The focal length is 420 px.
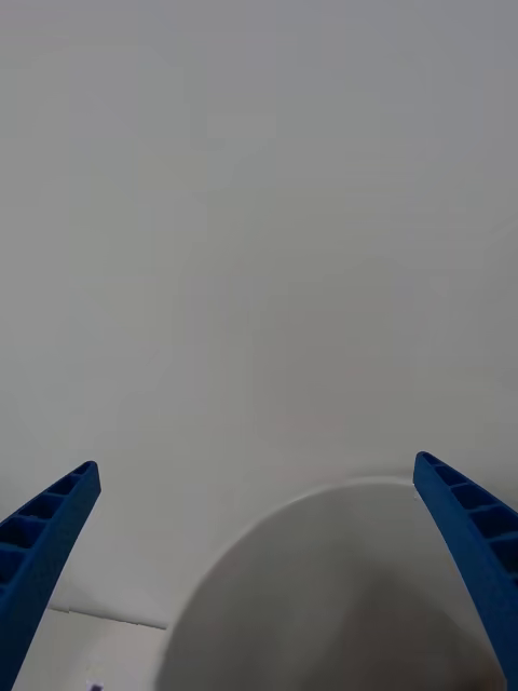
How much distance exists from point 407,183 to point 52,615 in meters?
0.845

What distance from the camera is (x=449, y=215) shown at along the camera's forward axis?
20.4 cm

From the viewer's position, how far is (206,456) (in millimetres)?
353

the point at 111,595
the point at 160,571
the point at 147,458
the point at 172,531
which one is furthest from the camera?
the point at 111,595

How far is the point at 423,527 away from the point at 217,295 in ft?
0.674

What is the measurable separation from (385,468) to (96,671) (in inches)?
21.18

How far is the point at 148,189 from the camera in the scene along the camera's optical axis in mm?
260

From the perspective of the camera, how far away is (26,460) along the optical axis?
47.9 centimetres

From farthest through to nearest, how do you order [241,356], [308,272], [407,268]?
[241,356], [308,272], [407,268]

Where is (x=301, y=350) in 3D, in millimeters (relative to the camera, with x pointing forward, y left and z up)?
(269, -28, -2)

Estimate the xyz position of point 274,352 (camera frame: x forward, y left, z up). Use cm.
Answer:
(27.7, -1.1, -0.4)

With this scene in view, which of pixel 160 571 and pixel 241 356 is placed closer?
pixel 241 356

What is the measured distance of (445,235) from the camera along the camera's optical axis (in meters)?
0.209

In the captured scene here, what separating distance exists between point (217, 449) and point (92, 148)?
9.23 inches

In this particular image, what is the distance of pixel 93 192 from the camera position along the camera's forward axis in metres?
0.278

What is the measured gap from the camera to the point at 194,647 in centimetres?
27.9

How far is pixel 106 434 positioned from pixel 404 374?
0.279 meters

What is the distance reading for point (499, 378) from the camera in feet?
0.751

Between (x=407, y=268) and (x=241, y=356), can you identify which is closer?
(x=407, y=268)

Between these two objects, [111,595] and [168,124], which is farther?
[111,595]

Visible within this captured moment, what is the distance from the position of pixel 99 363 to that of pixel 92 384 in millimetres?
28

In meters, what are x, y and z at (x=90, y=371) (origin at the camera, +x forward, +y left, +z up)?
(0.362, 0.143, -0.022)

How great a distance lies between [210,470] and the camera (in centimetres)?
36.1
